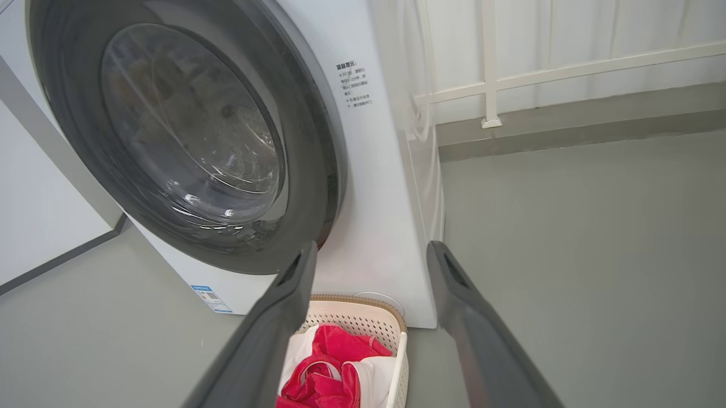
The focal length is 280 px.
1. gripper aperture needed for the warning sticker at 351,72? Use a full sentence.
To fit around the warning sticker at 351,72, the fingers should spread 3.3 centimeters.
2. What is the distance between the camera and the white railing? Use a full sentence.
The depth of the white railing is 114.2 centimeters.
